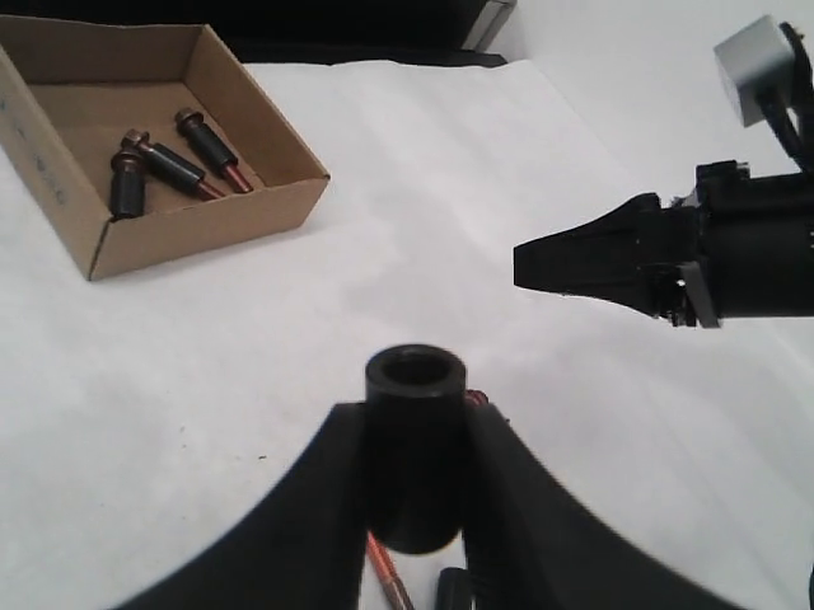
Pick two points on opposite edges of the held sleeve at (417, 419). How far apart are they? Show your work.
Actual span ≈ 3.6 cm
Edges: (417, 345), (417, 553)
Apparent span = 553 - 345 = 208 px
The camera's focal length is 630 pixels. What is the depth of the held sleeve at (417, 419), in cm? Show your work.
Distance from the camera = focal length × actual span / apparent span = 630 × 3.6 / 208 = 10.9 cm
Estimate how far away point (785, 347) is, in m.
0.734
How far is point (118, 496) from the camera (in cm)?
27.6
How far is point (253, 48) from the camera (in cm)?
56.3
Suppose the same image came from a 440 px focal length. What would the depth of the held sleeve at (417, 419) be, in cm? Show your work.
Distance from the camera = focal length × actual span / apparent span = 440 × 3.6 / 208 = 7.6 cm
